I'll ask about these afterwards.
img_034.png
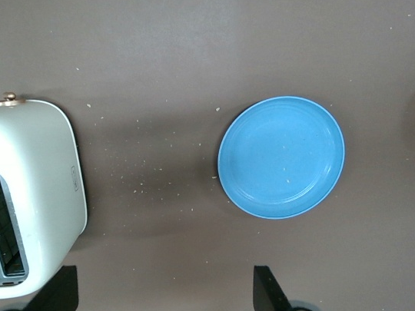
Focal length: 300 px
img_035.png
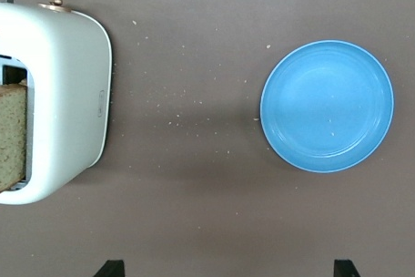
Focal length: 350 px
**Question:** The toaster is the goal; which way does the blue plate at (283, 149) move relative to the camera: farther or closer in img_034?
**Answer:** closer

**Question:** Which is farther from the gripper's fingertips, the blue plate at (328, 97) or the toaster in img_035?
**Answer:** the blue plate

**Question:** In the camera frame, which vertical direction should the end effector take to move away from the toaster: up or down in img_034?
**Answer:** down

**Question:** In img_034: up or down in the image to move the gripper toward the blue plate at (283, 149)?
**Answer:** up

